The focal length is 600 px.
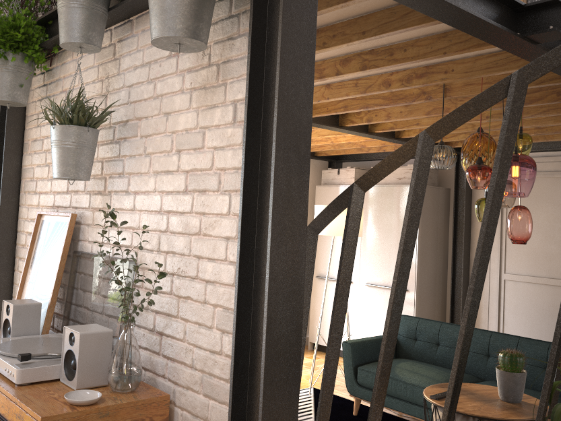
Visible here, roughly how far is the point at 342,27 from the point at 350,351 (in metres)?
2.99

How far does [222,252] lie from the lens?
1.86 metres

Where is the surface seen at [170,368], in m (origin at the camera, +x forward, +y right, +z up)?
(2.04, -0.37, -0.53)

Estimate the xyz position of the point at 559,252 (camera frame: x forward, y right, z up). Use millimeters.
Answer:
(5760, 2639, -398)

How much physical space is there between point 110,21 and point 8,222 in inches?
54.7

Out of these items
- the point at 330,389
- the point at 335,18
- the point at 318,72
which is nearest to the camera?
the point at 330,389

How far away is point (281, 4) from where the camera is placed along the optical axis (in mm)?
1563

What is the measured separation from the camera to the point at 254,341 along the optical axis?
1.66 metres

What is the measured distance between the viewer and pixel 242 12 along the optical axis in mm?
1844

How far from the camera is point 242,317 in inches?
65.1

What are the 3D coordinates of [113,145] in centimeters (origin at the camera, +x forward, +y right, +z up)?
(244, -69, 27)

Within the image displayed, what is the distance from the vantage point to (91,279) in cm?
249

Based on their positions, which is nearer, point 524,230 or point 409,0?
point 409,0

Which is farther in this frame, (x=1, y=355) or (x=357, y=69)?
(x=357, y=69)

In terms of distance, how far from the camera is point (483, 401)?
11.2 ft

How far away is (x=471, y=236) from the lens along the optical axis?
6.45 meters

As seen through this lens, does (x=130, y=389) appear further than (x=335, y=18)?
No

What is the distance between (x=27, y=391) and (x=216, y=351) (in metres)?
0.64

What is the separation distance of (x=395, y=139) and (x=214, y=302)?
13.1ft

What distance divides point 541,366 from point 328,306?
119 inches

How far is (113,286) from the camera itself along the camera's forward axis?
7.66ft

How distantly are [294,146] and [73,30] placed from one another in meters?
1.17

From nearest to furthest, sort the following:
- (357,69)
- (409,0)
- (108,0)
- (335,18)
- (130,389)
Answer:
(130,389), (409,0), (108,0), (335,18), (357,69)
